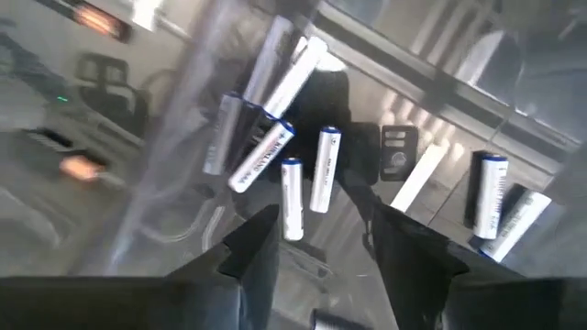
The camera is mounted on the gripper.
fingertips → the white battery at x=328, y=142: 2.1 inches
